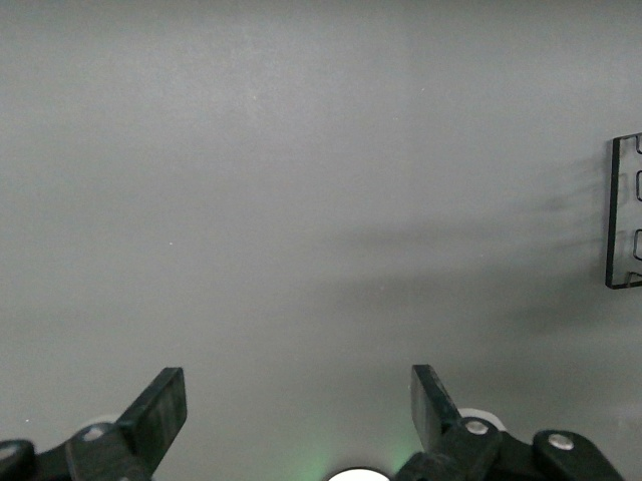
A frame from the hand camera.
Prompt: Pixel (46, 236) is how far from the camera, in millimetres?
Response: 589 millimetres.

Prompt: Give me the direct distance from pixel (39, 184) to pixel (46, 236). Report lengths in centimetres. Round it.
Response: 8 centimetres.

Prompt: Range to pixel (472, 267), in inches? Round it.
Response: 23 inches.

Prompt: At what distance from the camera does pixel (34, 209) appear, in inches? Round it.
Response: 23 inches.

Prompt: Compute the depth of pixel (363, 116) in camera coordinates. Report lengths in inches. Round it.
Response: 21 inches.

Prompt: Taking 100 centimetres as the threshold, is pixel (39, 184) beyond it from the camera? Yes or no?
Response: No.

